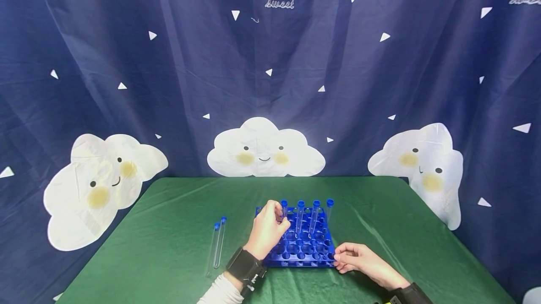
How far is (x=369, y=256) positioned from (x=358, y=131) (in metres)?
0.434

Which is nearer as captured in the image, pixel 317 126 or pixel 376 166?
pixel 317 126

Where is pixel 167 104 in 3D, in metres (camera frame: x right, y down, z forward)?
(-0.341, -0.172, 0.650)

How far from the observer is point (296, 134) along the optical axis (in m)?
0.716

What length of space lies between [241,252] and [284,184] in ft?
1.292

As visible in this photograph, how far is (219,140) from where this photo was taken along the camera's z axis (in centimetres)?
73.5

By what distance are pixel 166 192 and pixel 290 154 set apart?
1.608 ft

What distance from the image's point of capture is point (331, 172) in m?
0.802

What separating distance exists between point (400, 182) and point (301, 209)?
1.663ft

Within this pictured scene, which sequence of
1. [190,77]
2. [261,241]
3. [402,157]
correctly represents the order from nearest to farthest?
[261,241] → [190,77] → [402,157]

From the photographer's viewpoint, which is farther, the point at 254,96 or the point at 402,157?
the point at 402,157

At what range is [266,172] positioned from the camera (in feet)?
2.657

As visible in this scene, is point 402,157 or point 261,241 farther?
point 402,157

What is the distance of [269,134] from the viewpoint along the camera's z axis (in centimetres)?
71.6

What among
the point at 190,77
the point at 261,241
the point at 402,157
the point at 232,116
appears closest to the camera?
the point at 261,241

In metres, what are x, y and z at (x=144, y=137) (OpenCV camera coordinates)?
(-0.468, -0.058, 0.729)

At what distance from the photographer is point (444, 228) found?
0.579 m

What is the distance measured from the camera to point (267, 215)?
0.442 metres

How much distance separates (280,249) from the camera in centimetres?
51.8

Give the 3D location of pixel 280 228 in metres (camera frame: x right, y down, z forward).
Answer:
(0.020, 0.193, 0.449)

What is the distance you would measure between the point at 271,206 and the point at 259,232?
0.226ft

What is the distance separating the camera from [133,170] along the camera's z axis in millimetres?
710

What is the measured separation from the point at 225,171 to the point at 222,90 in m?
0.358
